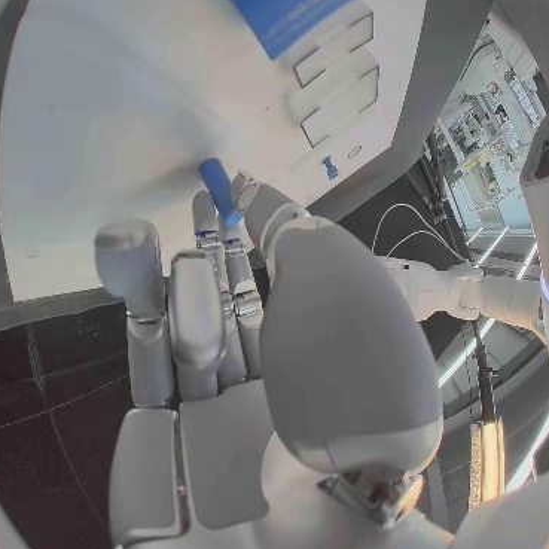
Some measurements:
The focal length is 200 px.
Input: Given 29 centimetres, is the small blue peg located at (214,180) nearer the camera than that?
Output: Yes
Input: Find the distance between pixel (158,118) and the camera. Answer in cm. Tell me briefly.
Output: 8.7 centimetres or so.
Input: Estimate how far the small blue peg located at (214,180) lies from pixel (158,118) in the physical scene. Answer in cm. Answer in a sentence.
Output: My estimate is 5.1 centimetres.
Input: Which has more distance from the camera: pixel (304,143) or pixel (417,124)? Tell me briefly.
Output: Pixel (417,124), by depth.
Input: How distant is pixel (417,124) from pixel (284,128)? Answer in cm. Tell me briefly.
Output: Around 30.8 centimetres, point to point.
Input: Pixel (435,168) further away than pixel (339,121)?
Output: Yes
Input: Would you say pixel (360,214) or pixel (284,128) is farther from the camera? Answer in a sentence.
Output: Pixel (360,214) is further.
